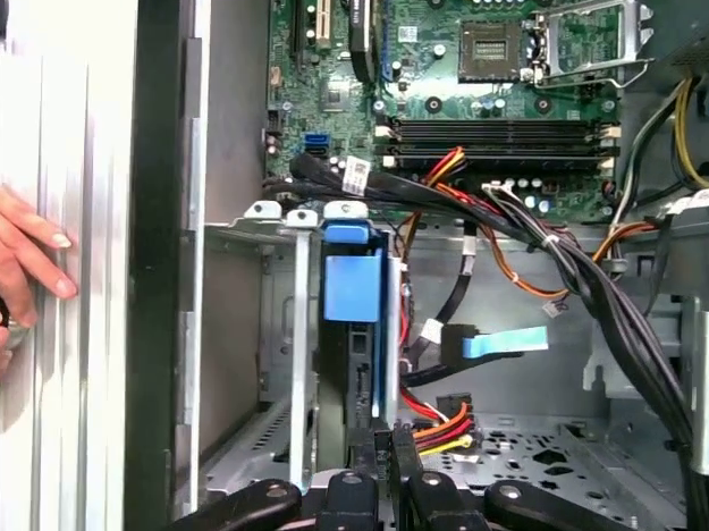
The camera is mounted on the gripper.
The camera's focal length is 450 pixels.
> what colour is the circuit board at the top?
green
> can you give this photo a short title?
inside an open desktop computer
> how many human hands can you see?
just one
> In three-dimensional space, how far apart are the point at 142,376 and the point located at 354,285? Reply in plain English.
Best guess: 89 mm.
